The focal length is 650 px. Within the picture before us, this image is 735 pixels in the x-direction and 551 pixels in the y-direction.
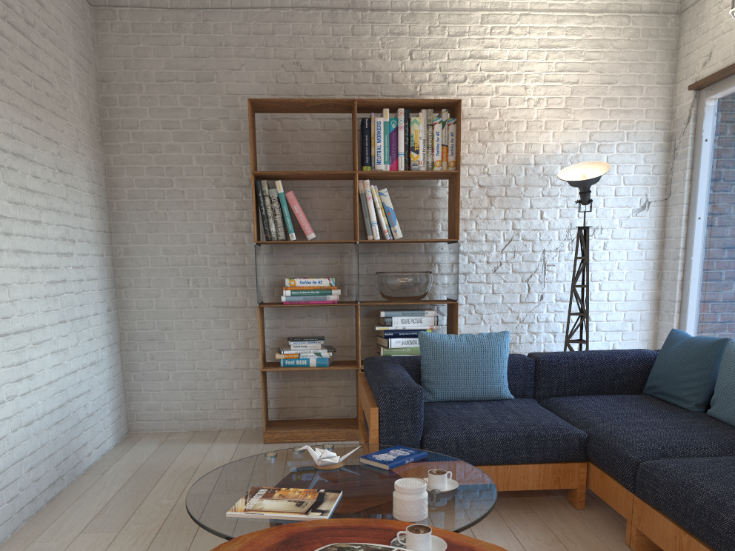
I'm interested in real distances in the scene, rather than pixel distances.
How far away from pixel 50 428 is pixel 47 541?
727mm

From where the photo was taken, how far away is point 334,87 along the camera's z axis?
4649mm

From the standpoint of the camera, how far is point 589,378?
3.75m

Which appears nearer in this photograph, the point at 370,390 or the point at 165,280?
the point at 370,390

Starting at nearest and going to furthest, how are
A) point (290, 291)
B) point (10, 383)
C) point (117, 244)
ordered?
1. point (10, 383)
2. point (290, 291)
3. point (117, 244)

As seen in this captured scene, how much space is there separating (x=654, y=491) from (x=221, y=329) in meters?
3.15

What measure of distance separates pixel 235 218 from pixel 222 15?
1.27m

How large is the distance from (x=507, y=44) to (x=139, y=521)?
3.82 meters

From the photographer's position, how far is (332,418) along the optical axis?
4593mm

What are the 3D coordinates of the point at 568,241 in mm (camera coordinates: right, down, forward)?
(1448, -237, 4780)

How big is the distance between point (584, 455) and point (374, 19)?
318 centimetres

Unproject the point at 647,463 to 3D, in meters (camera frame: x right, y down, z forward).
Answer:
(1.11, 0.74, 2.47)

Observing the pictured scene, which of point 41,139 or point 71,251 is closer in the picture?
point 41,139

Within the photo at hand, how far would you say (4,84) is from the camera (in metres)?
3.18

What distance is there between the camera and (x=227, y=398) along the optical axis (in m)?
4.62

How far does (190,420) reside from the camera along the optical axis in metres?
4.60

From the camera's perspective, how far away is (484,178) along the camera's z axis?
4.73 metres

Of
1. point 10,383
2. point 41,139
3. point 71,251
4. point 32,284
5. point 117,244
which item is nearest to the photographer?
point 10,383

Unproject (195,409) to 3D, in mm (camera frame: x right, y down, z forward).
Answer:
(-1255, 969, 4606)

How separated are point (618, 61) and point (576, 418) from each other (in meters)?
2.74

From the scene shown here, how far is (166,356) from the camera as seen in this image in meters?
4.59

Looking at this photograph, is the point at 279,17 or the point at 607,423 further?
the point at 279,17

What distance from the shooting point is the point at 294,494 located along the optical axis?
207cm
